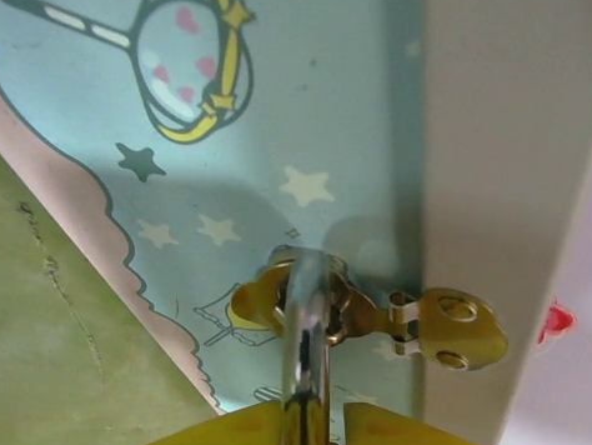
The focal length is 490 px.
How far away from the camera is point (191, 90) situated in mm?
60

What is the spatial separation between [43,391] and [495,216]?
8.3cm

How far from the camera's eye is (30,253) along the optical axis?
0.083 meters

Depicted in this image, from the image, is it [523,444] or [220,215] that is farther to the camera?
[523,444]

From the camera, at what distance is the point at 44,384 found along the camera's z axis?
89mm

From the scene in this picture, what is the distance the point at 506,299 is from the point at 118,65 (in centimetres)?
6.2

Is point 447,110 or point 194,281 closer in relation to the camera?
point 447,110

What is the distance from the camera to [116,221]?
81 millimetres

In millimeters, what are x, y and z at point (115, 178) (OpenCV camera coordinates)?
(-27, -6, 73)

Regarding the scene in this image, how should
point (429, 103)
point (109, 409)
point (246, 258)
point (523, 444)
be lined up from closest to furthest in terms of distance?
point (429, 103) → point (246, 258) → point (109, 409) → point (523, 444)

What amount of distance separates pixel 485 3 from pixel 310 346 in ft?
0.157

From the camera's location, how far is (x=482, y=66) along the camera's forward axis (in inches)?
1.99

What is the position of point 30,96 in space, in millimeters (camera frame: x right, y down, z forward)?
(-35, -16, 65)

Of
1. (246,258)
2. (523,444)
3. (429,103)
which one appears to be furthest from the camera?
(523,444)

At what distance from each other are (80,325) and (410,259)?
6.5cm

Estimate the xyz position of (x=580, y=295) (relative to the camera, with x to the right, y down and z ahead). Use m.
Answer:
(0.369, 0.095, 0.620)

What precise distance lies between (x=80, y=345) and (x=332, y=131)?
0.224 ft

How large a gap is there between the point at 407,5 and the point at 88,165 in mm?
49

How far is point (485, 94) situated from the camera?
0.172 feet

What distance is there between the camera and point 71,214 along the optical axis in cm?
8.2

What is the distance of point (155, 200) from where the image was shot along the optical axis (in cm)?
7.5

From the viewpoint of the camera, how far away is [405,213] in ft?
0.216

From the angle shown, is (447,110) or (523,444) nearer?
(447,110)
